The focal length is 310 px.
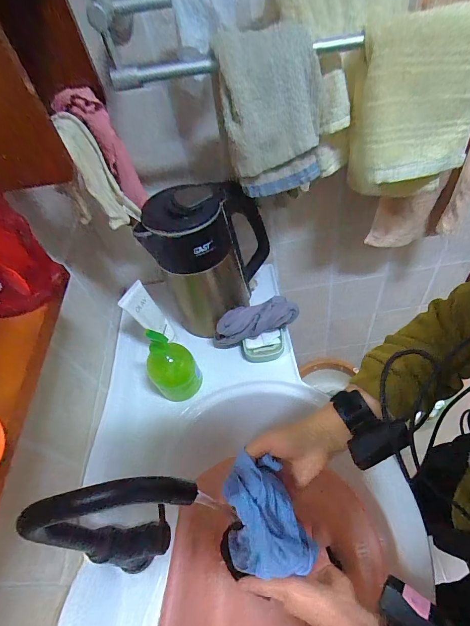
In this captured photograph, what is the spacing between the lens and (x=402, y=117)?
1.579 feet

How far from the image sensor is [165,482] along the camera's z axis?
0.26 metres

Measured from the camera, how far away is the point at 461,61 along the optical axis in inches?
18.04

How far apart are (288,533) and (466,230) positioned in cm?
82.9

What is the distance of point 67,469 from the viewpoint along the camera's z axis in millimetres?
428

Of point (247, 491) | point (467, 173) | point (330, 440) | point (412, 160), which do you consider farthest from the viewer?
point (467, 173)

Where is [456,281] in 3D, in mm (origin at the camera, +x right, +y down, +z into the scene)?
(654, -76, 863)

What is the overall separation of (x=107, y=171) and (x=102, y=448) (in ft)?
1.37

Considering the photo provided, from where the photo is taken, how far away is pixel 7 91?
36.6cm

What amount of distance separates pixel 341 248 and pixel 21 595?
0.82m

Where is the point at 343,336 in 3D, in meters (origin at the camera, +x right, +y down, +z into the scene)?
(0.388, 0.102, 1.042)

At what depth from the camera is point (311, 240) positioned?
0.76 meters

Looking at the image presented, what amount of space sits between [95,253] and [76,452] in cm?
37.6

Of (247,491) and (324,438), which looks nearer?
(247,491)

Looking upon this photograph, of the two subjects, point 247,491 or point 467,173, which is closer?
point 247,491

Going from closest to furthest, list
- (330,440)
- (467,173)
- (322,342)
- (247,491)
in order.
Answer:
(247,491)
(330,440)
(467,173)
(322,342)

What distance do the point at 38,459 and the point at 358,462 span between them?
398 millimetres

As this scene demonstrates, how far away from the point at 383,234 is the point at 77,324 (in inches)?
24.42

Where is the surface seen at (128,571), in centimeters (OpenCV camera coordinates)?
(-14.7, 36.9, 39.3)

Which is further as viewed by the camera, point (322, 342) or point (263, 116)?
point (322, 342)

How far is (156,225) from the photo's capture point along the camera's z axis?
1.776 ft

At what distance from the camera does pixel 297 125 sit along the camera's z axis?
0.49 meters

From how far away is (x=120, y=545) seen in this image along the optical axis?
0.35 meters
